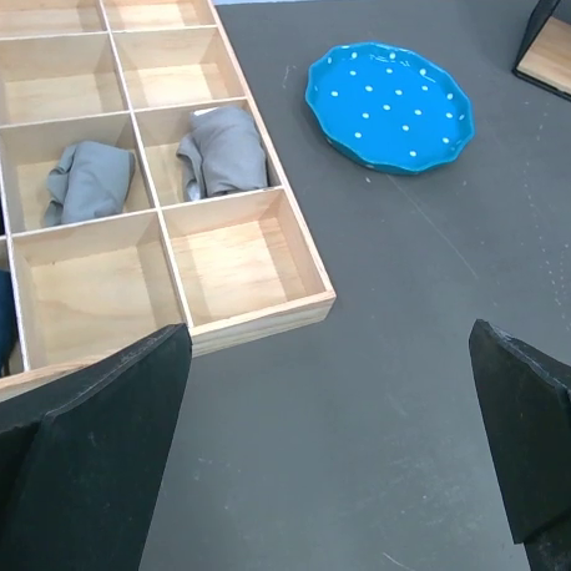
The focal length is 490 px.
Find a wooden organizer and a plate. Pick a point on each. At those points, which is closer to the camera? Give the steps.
Wooden organizer: pixel (41, 62), depth: about 47.4 cm
Plate: pixel (390, 110), depth: about 56.2 cm
Comparison: 47.4 < 56.2
Closer to the camera: wooden organizer
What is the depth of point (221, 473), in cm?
35.7
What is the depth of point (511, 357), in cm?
11.5
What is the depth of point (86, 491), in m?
0.088
